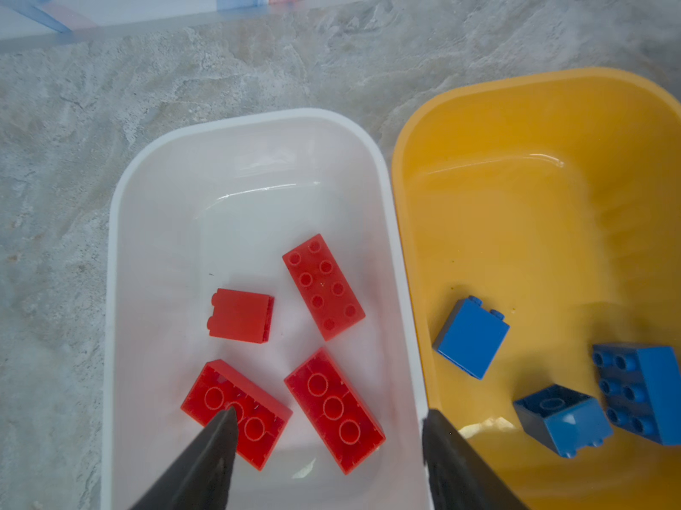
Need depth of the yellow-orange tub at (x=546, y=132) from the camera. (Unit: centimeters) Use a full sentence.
In camera coordinates, the yellow-orange tub at (x=546, y=132) has a depth of 20.7cm.
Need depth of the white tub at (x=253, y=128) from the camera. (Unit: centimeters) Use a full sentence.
In camera coordinates, the white tub at (x=253, y=128) has a depth of 17.5cm.
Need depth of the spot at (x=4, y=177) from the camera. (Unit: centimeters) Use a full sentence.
In camera coordinates, the spot at (x=4, y=177) has a depth of 24.5cm.
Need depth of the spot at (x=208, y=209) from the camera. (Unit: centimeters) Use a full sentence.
In camera coordinates, the spot at (x=208, y=209) has a depth of 22.6cm.
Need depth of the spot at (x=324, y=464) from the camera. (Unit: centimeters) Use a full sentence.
In camera coordinates, the spot at (x=324, y=464) has a depth of 18.9cm.
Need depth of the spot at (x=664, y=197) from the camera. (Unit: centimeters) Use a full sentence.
In camera coordinates, the spot at (x=664, y=197) has a depth of 17.5cm.
